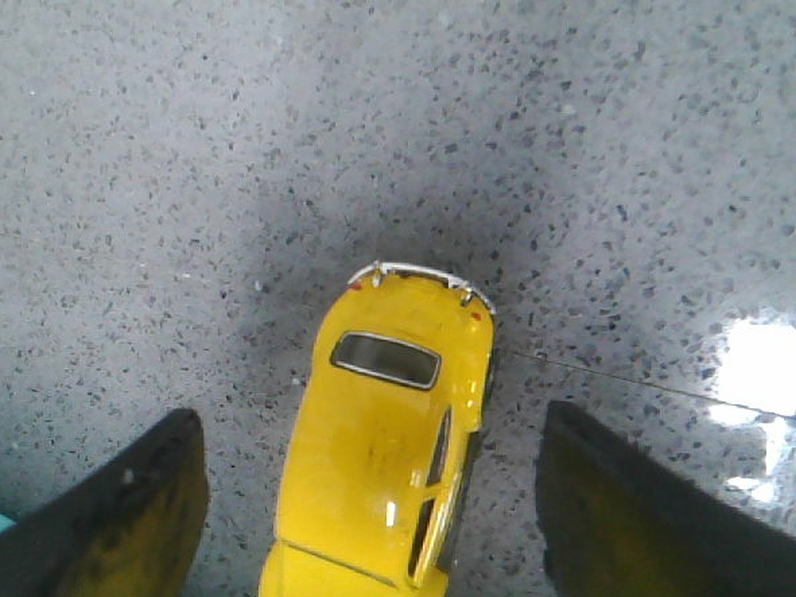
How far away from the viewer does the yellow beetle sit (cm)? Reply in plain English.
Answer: The yellow beetle sits about 15.3 cm away.
